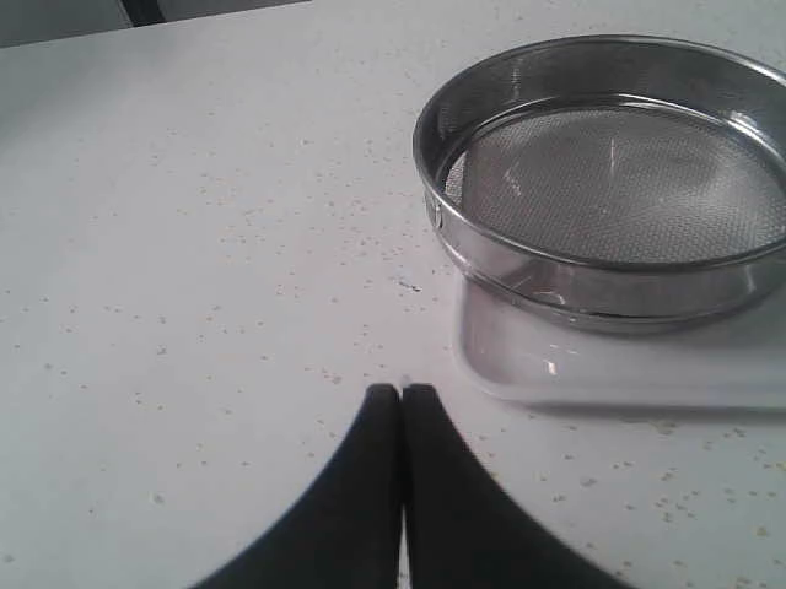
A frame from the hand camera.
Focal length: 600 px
<question>The gripper tips — how far from the white tray at (727,362)? In centimeters, please.</question>
<answer>20.4 cm.</answer>
<question>How far away is the sieve at (604,172) from the hand's fingertips? In centimeters, please.</question>
<answer>26.9 cm.</answer>
